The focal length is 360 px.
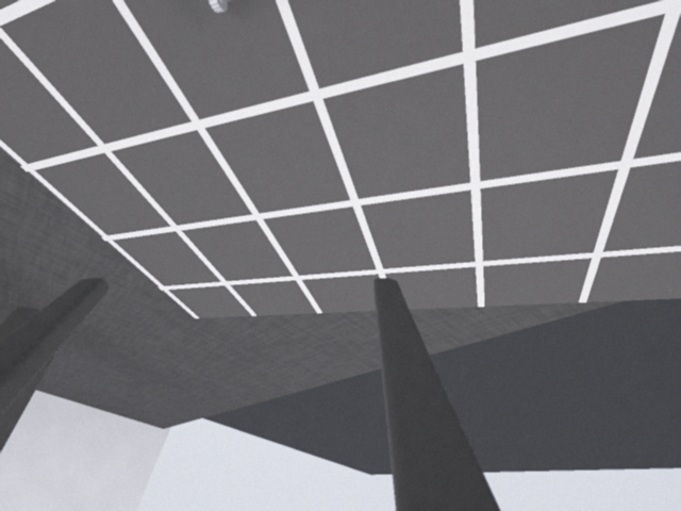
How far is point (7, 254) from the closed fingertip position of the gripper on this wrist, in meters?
0.265

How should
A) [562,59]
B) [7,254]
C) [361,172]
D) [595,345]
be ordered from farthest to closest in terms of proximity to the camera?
[595,345] → [7,254] → [361,172] → [562,59]

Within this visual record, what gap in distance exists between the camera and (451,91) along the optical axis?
0.415 ft

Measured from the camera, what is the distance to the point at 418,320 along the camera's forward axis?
0.250 meters

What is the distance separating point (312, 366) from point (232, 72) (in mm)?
271

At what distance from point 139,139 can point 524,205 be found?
17.5 centimetres

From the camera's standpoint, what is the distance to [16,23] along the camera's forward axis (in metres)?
0.131

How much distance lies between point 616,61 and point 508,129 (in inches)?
1.38

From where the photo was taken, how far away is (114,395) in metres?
0.535

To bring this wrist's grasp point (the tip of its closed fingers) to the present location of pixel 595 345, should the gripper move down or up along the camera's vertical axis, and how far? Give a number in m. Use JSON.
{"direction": "down", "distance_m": 0.445}

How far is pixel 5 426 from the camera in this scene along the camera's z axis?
0.289 meters

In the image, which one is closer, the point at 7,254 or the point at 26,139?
the point at 26,139

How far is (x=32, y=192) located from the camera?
0.204 meters

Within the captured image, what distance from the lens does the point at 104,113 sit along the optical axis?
0.155 meters

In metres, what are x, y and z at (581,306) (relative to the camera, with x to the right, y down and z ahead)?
(0.142, 0.030, 0.211)

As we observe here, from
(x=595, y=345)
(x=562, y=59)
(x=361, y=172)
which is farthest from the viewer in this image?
(x=595, y=345)

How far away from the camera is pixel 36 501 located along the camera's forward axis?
535mm

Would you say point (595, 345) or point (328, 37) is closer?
point (328, 37)

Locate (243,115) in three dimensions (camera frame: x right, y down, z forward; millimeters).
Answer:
(-39, -57, 146)

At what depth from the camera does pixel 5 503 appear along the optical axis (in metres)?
0.514

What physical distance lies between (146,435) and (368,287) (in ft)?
2.127

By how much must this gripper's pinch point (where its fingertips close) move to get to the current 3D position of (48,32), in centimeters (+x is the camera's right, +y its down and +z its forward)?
(-7.7, -9.0, 2.7)

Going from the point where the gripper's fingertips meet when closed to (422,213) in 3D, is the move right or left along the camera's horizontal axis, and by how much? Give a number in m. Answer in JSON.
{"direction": "right", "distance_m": 0.069}

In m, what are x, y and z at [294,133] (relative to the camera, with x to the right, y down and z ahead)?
(-0.019, -0.050, 0.149)

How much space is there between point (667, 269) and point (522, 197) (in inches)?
3.55

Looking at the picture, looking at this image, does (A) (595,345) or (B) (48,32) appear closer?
(B) (48,32)

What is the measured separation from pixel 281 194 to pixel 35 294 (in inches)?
10.75
